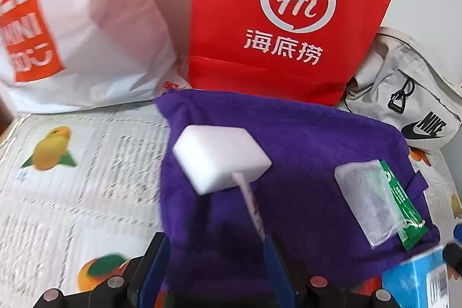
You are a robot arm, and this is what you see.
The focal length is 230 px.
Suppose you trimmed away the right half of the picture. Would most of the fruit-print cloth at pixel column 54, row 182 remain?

yes

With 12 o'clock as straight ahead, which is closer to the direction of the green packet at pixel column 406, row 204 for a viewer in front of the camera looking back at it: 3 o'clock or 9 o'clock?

9 o'clock

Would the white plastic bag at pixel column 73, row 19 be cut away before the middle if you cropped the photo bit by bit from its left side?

yes

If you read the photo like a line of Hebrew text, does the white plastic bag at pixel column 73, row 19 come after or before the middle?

after

